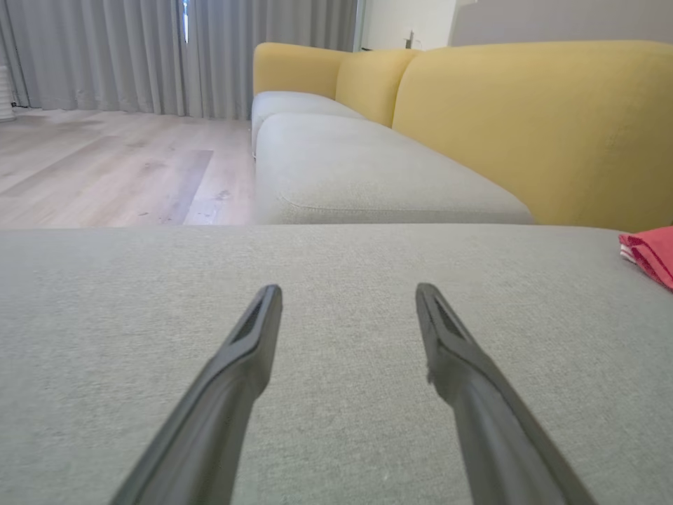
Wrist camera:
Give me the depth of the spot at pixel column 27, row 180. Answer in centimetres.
Roughly 145.3 cm from the viewpoint.
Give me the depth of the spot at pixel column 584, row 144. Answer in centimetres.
Roughly 64.6 cm from the viewpoint.
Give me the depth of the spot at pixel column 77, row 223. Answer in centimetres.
Roughly 115.9 cm from the viewpoint.
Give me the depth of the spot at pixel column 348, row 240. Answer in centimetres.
Roughly 37.1 cm from the viewpoint.
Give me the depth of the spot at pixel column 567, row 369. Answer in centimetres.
Roughly 21.8 cm from the viewpoint.
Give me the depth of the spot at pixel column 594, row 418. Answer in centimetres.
Roughly 18.8 cm from the viewpoint.
